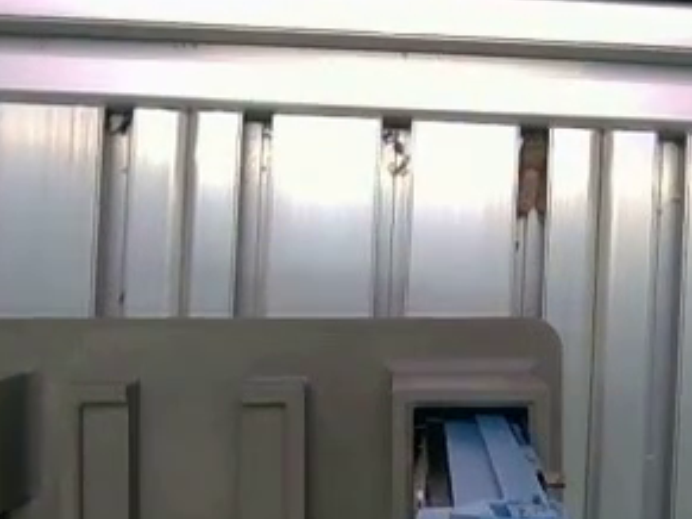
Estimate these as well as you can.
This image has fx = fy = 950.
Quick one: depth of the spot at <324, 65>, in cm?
27.5cm
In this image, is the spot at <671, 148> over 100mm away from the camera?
Yep
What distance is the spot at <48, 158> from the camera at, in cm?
28.0cm
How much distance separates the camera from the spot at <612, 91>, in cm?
26.9cm
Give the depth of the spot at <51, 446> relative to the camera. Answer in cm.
26.5cm
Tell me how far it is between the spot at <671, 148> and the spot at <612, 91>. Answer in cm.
2.5cm
